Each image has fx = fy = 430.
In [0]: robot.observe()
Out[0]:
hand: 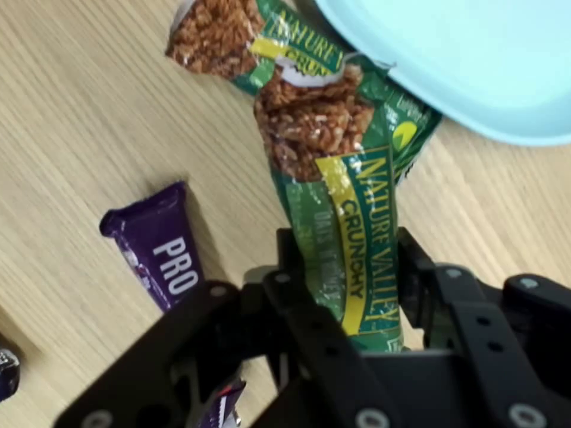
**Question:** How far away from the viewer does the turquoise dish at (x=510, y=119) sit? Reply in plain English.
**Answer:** The turquoise dish at (x=510, y=119) is at a depth of 22.2 centimeters.

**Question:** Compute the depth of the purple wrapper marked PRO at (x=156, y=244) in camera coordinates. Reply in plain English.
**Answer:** The camera depth at the purple wrapper marked PRO at (x=156, y=244) is 21.9 centimeters.

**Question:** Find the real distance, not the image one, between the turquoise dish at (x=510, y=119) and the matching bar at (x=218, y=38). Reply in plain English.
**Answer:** In the real scene, the turquoise dish at (x=510, y=119) and the matching bar at (x=218, y=38) are separated by 14.8 centimeters, point to point.

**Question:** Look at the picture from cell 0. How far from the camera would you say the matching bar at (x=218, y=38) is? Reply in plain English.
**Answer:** The distance between the camera and the matching bar at (x=218, y=38) comes out to 19.9 centimeters.

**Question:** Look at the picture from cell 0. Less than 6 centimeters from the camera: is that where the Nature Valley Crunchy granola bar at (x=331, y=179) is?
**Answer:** no

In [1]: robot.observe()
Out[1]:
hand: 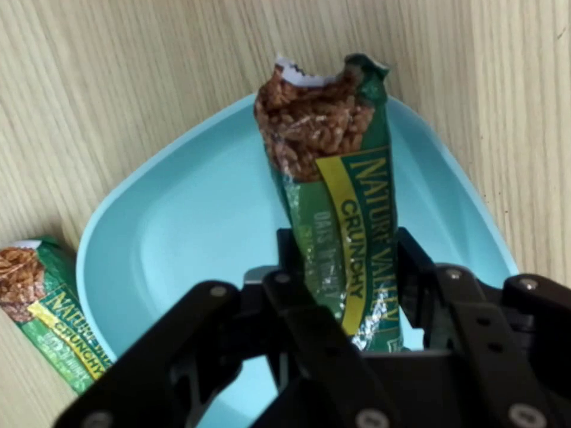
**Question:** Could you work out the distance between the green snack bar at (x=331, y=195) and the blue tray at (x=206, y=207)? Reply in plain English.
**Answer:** The Euclidean distance from the green snack bar at (x=331, y=195) to the blue tray at (x=206, y=207) measures 9.7 centimeters.

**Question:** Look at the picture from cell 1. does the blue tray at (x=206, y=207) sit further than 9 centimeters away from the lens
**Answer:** yes

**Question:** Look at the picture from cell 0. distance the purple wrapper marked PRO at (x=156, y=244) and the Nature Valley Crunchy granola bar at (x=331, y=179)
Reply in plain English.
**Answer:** The purple wrapper marked PRO at (x=156, y=244) and the Nature Valley Crunchy granola bar at (x=331, y=179) sit about 11.7 centimeters from each other.

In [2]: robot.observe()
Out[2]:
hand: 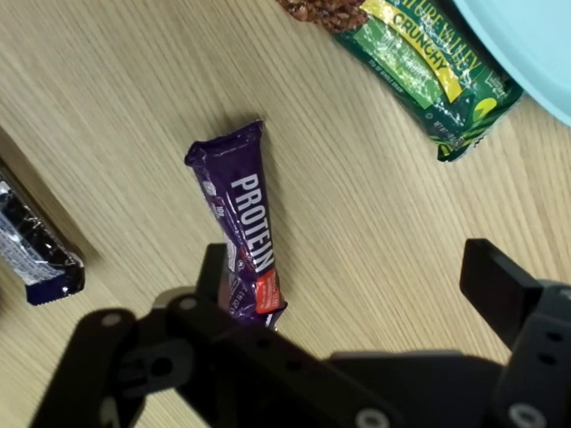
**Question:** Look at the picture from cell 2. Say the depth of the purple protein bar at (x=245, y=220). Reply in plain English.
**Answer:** The estimated depth of the purple protein bar at (x=245, y=220) from the camera is 24.4 centimeters.

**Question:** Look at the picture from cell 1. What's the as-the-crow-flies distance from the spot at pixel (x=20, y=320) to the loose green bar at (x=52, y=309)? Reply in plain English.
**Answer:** The straight-line distance between the spot at pixel (x=20, y=320) and the loose green bar at (x=52, y=309) is 2.0 centimeters.

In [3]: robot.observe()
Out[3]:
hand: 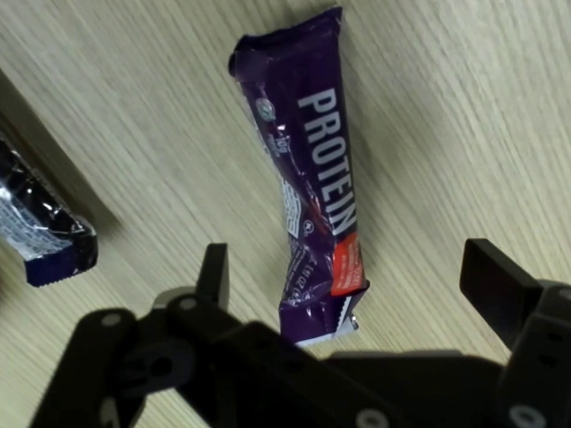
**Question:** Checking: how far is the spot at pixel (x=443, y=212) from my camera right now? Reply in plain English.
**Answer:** The distance from the camera to the spot at pixel (x=443, y=212) is 20.8 centimeters.

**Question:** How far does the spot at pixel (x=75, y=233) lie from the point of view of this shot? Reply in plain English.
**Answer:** Judging by eye, the spot at pixel (x=75, y=233) is 20.5 centimeters from the camera.

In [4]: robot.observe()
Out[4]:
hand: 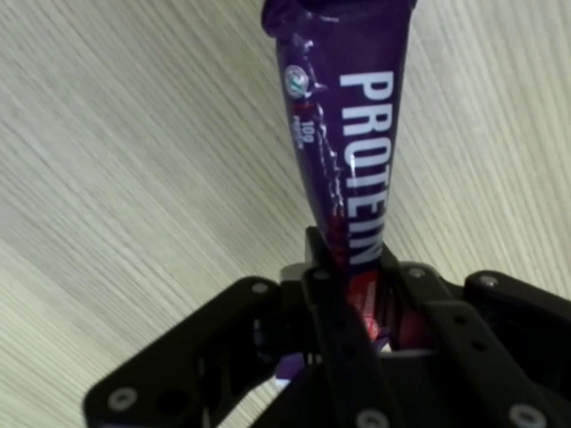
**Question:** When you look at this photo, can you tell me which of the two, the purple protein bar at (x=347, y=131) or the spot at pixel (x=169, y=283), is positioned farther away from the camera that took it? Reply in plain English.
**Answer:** Checking the purple protein bar at (x=347, y=131) against the spot at pixel (x=169, y=283), the farther from the camera turns out to be the spot at pixel (x=169, y=283).

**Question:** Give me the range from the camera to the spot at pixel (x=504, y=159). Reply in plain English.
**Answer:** The spot at pixel (x=504, y=159) lies at roughly 20.7 centimeters from the camera.

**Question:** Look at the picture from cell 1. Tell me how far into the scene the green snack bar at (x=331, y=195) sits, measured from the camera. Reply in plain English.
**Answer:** In camera coordinates, the green snack bar at (x=331, y=195) has a depth of 13.9 centimeters.

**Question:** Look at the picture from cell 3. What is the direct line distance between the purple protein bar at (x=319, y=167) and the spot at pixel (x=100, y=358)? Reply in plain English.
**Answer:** Taking depth into account, the purple protein bar at (x=319, y=167) and the spot at pixel (x=100, y=358) are 10.5 centimeters apart.

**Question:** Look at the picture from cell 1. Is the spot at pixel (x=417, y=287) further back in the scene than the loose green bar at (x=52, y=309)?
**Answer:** no

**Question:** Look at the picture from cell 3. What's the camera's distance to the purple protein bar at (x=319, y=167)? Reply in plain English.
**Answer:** The distance between the camera and the purple protein bar at (x=319, y=167) comes out to 16.8 centimeters.

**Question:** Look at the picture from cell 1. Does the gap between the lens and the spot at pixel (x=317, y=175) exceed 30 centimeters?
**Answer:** no

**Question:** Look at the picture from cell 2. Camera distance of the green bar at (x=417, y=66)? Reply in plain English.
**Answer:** In camera coordinates, the green bar at (x=417, y=66) has a depth of 21.3 centimeters.

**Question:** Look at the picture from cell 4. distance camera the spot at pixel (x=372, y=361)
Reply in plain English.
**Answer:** The distance between the camera and the spot at pixel (x=372, y=361) comes out to 8.5 centimeters.

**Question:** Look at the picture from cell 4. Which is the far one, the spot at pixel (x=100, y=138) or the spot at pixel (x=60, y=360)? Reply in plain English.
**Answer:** Between the spot at pixel (x=60, y=360) and the spot at pixel (x=100, y=138), the one that lies farther from the camera is the spot at pixel (x=60, y=360).

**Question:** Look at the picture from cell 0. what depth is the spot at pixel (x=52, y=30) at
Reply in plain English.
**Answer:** The depth of the spot at pixel (x=52, y=30) is 21.4 centimeters.

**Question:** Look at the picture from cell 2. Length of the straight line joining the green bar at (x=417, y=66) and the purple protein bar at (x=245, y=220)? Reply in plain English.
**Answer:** Taking depth into account, the green bar at (x=417, y=66) and the purple protein bar at (x=245, y=220) are 11.9 centimeters apart.

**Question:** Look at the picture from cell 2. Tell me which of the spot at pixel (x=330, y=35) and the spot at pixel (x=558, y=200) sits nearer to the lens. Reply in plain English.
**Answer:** For the spot at pixel (x=330, y=35) versus the spot at pixel (x=558, y=200), closer to the camera is the spot at pixel (x=330, y=35).

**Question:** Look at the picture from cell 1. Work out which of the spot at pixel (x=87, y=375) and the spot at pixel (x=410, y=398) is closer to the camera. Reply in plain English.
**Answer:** Measured from the camera, the closer of the spot at pixel (x=87, y=375) and the spot at pixel (x=410, y=398) is the spot at pixel (x=410, y=398).

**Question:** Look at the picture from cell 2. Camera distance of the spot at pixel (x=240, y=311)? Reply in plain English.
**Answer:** The depth of the spot at pixel (x=240, y=311) is 27.2 centimeters.

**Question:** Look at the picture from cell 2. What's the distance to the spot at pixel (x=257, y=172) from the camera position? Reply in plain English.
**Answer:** The distance between the lens and the spot at pixel (x=257, y=172) is 24.3 centimeters.

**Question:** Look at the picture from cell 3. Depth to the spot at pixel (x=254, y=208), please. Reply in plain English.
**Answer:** The estimated depth of the spot at pixel (x=254, y=208) from the camera is 21.1 centimeters.

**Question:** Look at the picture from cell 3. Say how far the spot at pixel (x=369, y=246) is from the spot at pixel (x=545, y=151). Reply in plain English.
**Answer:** The spot at pixel (x=545, y=151) lies at a distance from the spot at pixel (x=369, y=246) of about 8.6 centimeters.

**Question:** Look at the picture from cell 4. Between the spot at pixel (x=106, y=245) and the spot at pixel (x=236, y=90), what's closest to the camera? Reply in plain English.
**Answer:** Checking the spot at pixel (x=106, y=245) against the spot at pixel (x=236, y=90), the one with less depth is the spot at pixel (x=236, y=90).

